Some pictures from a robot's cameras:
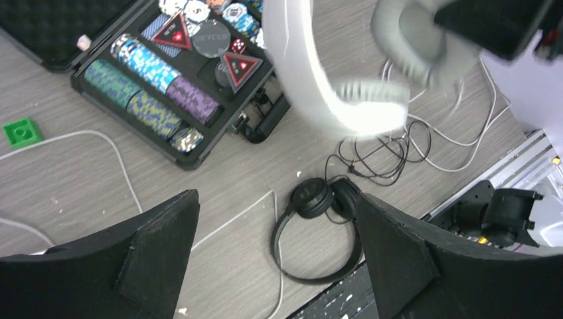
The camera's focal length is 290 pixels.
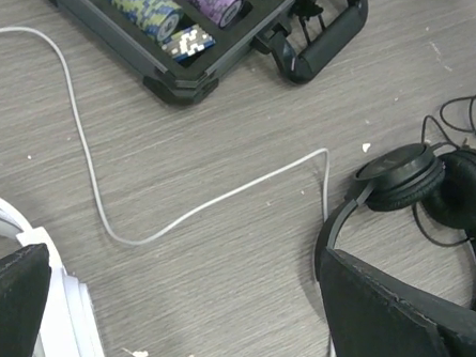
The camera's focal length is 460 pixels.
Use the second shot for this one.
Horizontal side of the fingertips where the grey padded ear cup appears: right
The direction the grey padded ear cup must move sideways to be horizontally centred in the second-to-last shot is left.
